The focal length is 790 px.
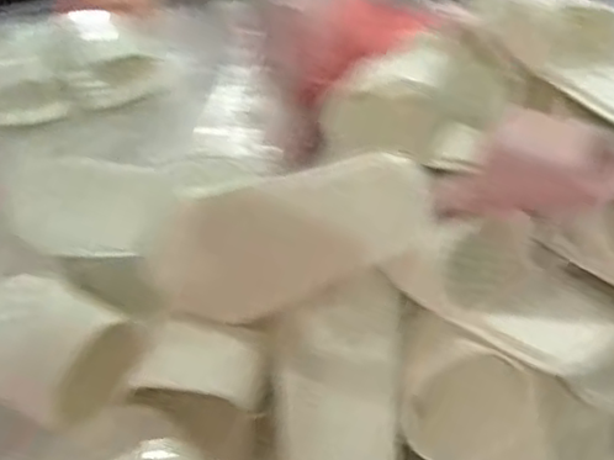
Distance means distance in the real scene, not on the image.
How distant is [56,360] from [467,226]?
12.51 inches

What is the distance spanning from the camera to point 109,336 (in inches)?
23.71

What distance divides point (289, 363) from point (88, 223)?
318mm

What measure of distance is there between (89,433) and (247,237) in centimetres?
18.0

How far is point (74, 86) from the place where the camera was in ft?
2.848

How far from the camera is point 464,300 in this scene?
1.784ft

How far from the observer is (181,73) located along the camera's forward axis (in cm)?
88.6

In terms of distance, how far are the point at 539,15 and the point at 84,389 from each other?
465mm

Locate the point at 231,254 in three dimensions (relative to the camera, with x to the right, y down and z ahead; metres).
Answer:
(-0.054, 0.021, 0.609)

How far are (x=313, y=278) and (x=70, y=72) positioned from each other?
40.6 centimetres

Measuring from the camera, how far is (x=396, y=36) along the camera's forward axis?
31.03 inches

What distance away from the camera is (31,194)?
788 millimetres

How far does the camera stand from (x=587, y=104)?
0.593m

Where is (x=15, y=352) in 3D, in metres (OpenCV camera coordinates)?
(-0.214, 0.094, 0.619)

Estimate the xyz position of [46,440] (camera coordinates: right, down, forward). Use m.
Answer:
(-0.183, 0.152, 0.579)

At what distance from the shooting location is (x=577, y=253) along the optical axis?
0.564 metres

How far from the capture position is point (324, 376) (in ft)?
1.912
